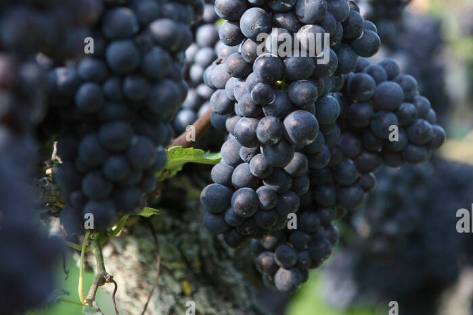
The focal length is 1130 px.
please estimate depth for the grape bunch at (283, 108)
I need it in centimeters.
~53.9 cm
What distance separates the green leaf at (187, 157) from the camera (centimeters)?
~59.8 cm
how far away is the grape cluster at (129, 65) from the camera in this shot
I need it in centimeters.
~47.0 cm
